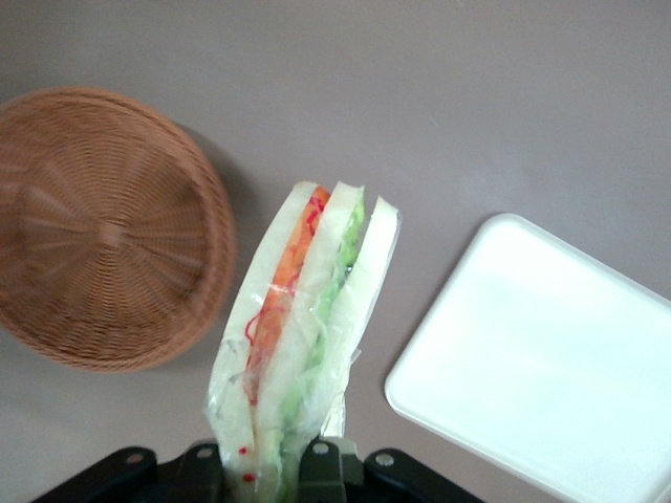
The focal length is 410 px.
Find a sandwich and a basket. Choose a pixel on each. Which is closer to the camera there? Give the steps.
Sandwich: pixel (303, 336), depth ≈ 14.1 cm
Basket: pixel (105, 231), depth ≈ 44.7 cm
Comparison: 14.1 < 44.7
Closer: sandwich
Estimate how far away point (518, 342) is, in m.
0.47
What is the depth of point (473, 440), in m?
0.50
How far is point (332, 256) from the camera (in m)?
0.16
